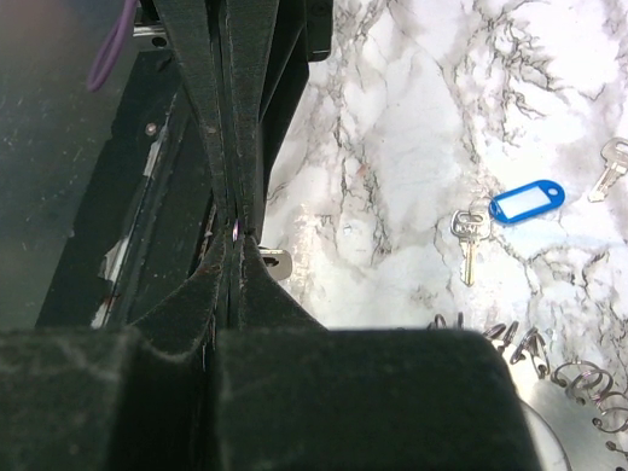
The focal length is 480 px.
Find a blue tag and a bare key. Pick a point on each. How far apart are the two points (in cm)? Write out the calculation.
Blue tag: at (519, 204), depth ≈ 31.7 cm
Bare key: at (471, 226), depth ≈ 32.1 cm
Gap in the image plane ≈ 3.4 cm
Depth gap = 32.1 - 31.7 = 0.4 cm
Distance = √(gap in the image plane² + depth gap²) = √(3.4² + 0.4²) = 3.4 cm
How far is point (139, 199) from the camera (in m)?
0.412
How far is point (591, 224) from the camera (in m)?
0.301
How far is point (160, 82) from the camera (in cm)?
47.3
